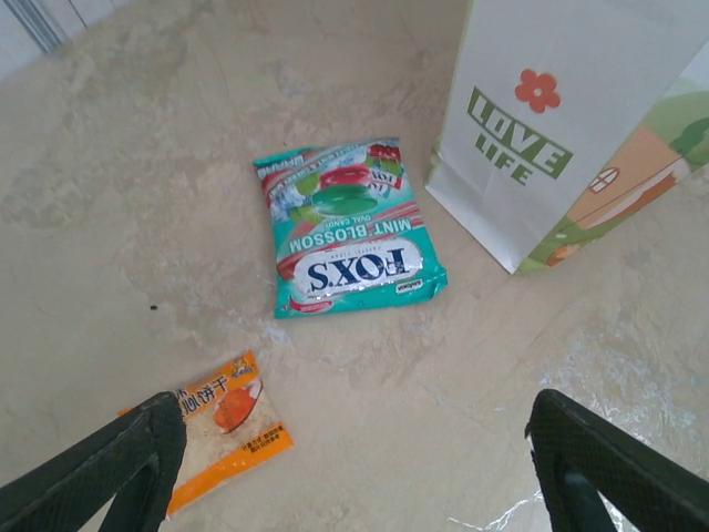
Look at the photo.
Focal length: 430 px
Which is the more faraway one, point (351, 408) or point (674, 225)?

Point (674, 225)

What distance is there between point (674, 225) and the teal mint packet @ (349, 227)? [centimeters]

29.1cm

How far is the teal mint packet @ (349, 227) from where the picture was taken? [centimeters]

33.3cm

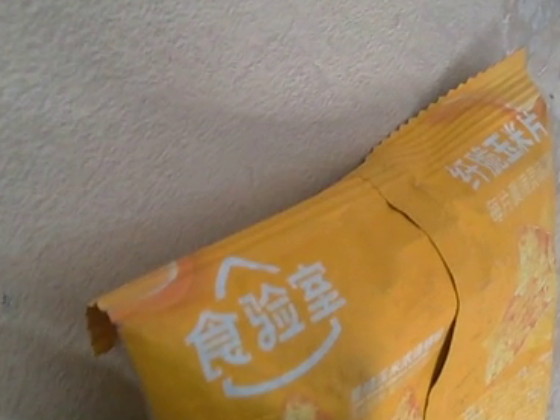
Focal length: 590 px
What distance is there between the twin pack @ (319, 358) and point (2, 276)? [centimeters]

4.5cm

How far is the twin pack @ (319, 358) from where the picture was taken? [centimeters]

8.5cm

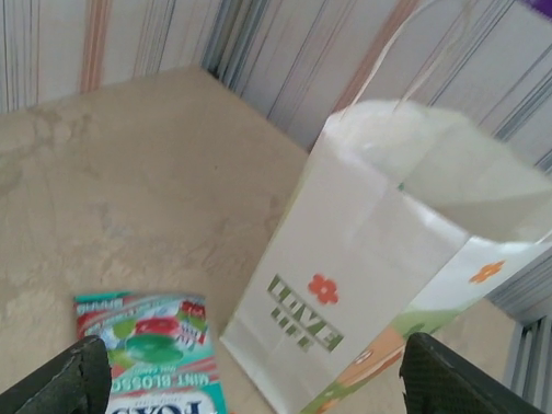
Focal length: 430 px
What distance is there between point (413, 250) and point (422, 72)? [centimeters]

48.0cm

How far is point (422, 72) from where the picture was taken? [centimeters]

67.0cm

